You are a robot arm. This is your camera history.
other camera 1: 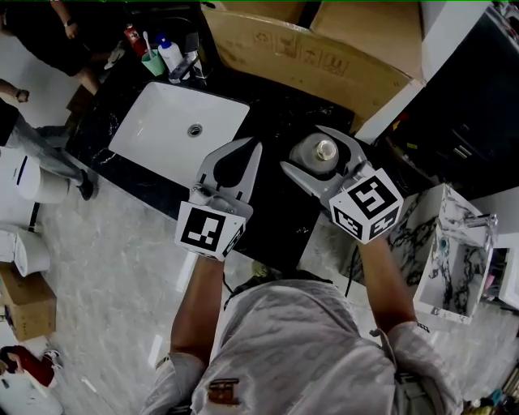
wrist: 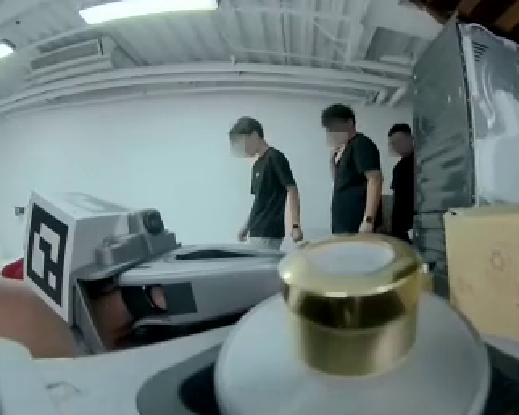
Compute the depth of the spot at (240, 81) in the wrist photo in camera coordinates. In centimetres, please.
approx. 281 cm

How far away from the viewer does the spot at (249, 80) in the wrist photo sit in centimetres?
approx. 262 cm

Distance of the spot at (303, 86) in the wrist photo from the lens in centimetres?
approx. 269 cm

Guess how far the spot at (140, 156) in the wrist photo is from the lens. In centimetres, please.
approx. 308 cm

